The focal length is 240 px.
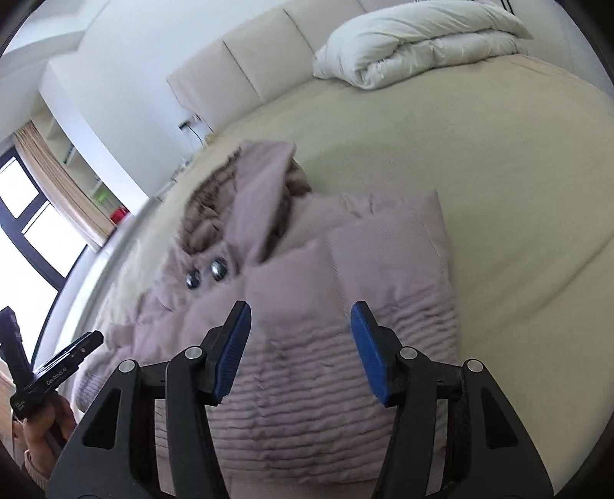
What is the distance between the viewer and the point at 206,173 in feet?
2.677

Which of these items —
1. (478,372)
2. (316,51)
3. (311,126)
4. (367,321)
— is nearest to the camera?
(478,372)

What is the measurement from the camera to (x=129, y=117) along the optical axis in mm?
1389

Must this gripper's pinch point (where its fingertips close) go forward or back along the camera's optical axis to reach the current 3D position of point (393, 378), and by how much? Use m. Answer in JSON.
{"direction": "back", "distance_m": 0.065}

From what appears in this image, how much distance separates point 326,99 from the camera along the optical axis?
80.1cm

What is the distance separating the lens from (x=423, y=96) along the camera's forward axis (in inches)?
17.80

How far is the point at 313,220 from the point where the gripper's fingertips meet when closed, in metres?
0.134

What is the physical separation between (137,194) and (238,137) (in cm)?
134.7

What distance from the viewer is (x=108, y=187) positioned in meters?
1.606

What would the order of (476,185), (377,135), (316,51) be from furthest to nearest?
1. (316,51)
2. (377,135)
3. (476,185)

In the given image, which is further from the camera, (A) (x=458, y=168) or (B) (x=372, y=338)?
(A) (x=458, y=168)

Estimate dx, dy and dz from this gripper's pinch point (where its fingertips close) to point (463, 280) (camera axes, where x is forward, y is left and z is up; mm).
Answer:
(38, -134, 10)

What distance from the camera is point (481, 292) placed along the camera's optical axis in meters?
0.152

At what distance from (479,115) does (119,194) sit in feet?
8.129

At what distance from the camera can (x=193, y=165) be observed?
112.5 cm

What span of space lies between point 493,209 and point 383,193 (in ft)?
0.463

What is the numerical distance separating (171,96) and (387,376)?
2111mm

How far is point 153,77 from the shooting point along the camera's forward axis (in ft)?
4.070

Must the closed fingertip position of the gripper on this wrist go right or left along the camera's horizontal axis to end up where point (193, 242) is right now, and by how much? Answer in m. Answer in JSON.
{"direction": "left", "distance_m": 0.166}

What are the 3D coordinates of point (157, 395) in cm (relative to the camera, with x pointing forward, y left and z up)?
(5.6, 4.8, -4.8)

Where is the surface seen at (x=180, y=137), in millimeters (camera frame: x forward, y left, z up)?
(1674, 1038, 936)

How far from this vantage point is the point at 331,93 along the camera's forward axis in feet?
2.782

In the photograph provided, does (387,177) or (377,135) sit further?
(377,135)

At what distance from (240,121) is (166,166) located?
0.902 meters

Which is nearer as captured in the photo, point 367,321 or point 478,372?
point 478,372

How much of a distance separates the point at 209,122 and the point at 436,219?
1813 mm

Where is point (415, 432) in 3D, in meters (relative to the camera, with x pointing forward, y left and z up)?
(0.042, -0.028, -0.046)
